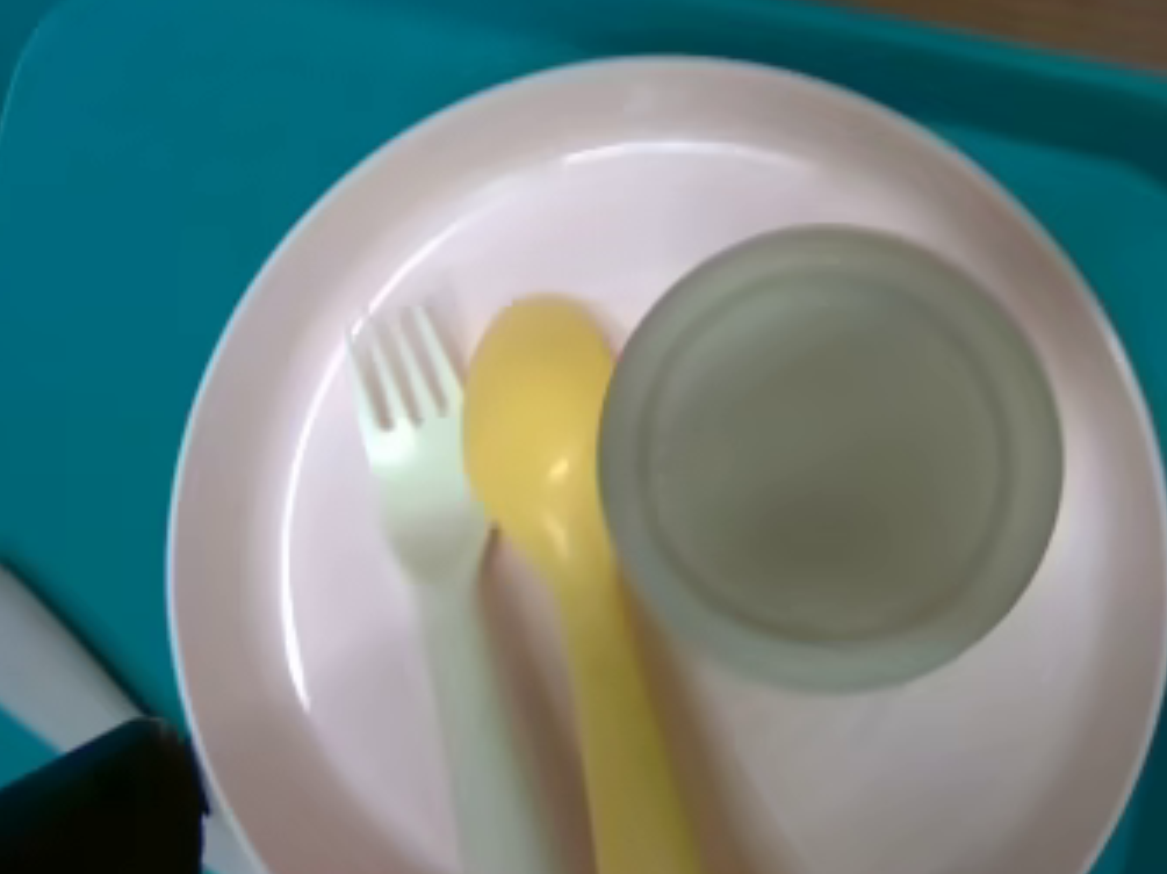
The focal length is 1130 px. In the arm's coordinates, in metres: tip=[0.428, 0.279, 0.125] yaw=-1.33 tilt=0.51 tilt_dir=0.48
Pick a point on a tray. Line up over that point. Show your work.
Tray: at (182, 40)
Spot straight below the gripper: (769, 684)
Offset right in the picture ≈ -0.139 m
Offset up in the picture ≈ 0.117 m
Picture right, in the arm's axes = (cos(yaw), sin(yaw)) = (cos(-1.33), sin(-1.33)) = (0.238, -0.971)
Picture up, in the arm's axes = (-sin(yaw), cos(yaw)) = (0.971, 0.238)
Move = offset right * picture right + offset up * picture up = -0.139 * (0.238, -0.971) + 0.117 * (0.971, 0.238) = (0.081, 0.163) m
Goal = tip + move = (0.428, 0.279) + (0.081, 0.163) = (0.509, 0.442) m
Length of the move = sqrt(0.081^2 + 0.163^2) = 0.182 m
Already lined up (within 0.02 m)? 0.182 >= 0.02, so no
